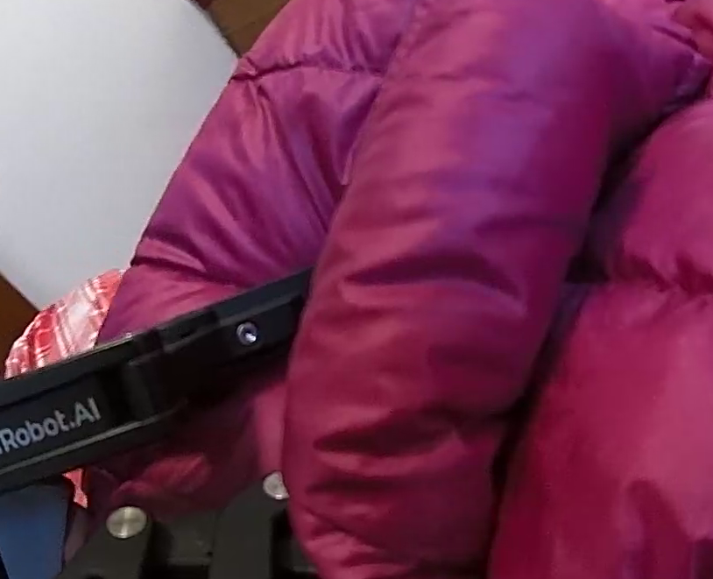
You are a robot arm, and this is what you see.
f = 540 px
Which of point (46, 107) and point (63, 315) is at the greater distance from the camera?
Point (46, 107).

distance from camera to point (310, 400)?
0.08 meters.

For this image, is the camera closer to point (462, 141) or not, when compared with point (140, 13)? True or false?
True.

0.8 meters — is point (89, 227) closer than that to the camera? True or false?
False.

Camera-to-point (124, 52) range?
1.68 meters.

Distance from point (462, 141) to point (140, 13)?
2.05 meters.

